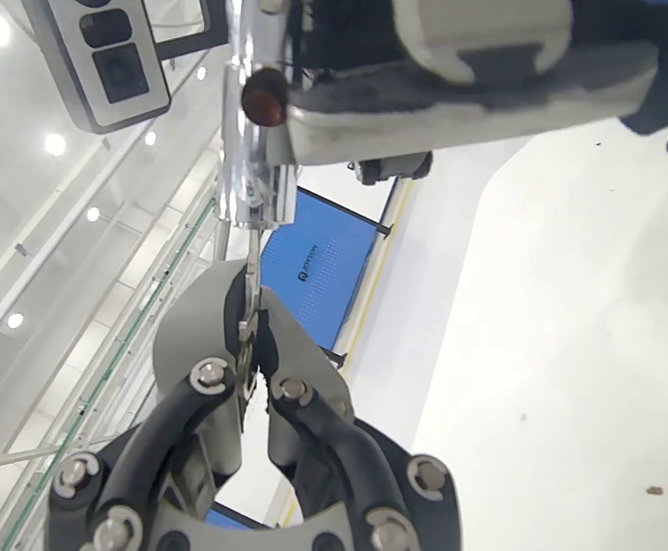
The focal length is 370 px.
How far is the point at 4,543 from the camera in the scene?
10.828ft

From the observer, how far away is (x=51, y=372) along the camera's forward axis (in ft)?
13.721

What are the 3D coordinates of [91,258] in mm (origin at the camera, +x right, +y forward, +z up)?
(-3484, 4709, 276)

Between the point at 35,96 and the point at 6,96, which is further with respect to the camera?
the point at 35,96

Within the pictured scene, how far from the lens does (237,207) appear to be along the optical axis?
10.2 centimetres

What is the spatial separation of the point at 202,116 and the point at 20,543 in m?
6.740

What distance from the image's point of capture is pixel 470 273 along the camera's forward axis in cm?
63.1

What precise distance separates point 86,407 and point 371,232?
4.709m

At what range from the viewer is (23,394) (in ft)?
12.660

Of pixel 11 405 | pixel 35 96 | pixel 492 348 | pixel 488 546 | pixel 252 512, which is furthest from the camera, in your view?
pixel 11 405

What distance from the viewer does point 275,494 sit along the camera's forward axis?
263.9 cm

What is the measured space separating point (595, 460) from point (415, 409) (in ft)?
5.301

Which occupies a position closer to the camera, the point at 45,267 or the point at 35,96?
the point at 35,96

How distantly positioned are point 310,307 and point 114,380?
13.244 feet

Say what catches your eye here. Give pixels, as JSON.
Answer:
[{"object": "lock", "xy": [252, 137]}, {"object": "small red knob", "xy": [265, 99]}, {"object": "key", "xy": [252, 258]}]

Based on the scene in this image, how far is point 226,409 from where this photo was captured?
3.23 inches

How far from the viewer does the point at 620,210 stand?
0.410m

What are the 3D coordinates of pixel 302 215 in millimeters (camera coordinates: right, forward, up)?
(-309, 3609, 587)
